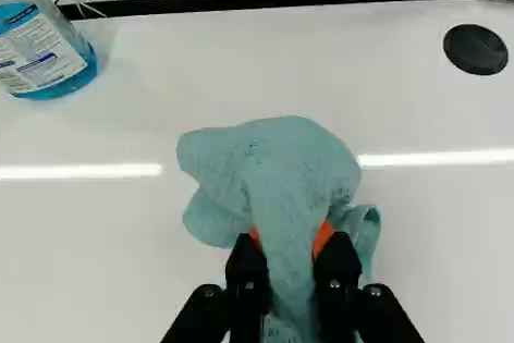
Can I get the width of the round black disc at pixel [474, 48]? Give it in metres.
0.089
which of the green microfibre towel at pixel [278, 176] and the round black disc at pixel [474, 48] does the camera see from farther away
round black disc
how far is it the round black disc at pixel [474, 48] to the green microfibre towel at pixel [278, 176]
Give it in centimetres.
39.7
